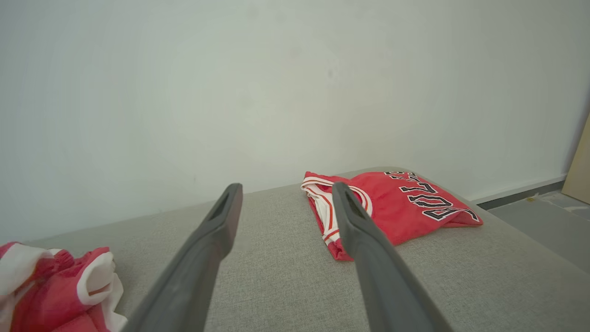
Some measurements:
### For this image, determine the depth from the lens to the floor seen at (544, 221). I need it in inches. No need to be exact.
28 in

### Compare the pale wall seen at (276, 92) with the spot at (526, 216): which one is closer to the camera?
The pale wall seen at (276, 92)

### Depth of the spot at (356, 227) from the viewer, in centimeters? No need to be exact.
8 cm

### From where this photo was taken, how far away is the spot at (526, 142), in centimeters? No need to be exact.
71 cm

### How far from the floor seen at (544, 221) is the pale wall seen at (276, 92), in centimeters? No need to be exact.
96 cm

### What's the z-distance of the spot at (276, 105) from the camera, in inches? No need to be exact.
22 in

